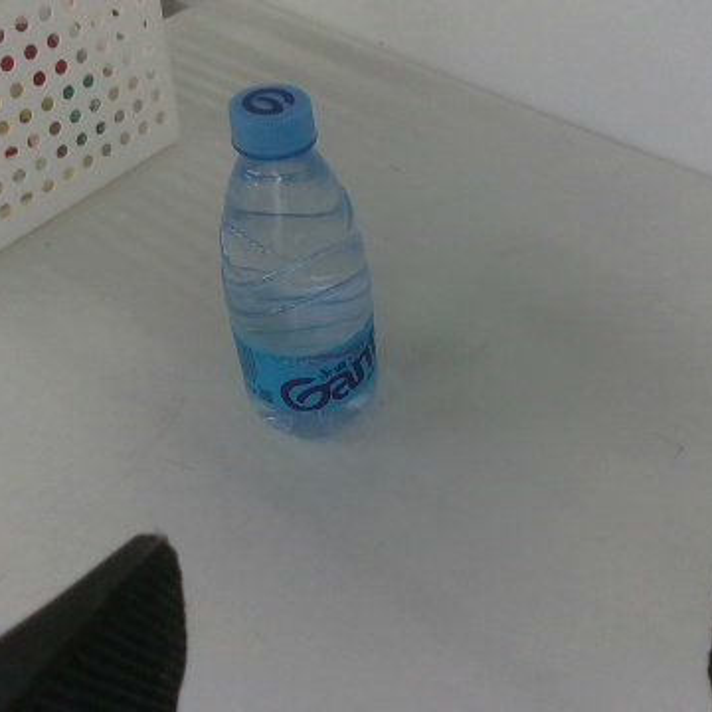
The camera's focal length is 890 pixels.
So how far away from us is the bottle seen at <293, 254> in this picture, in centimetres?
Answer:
35.2 centimetres.
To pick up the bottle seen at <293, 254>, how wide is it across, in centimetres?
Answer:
5.9 centimetres.
